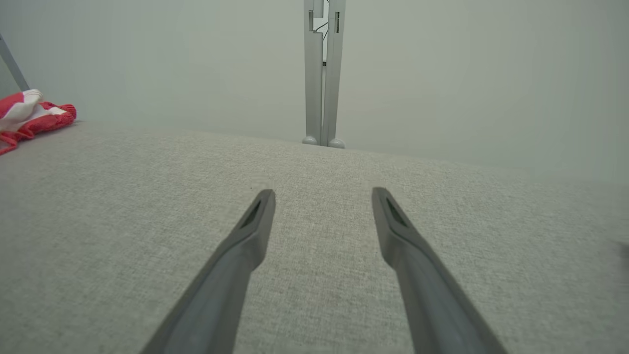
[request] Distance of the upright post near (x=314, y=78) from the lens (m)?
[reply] 0.531
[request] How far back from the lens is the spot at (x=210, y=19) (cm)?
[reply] 51.0
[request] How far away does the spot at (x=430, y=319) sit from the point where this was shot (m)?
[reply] 0.059
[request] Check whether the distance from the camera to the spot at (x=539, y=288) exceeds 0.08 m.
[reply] yes
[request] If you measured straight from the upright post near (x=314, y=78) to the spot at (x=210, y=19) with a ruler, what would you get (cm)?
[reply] 25.6
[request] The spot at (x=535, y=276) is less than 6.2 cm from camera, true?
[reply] no
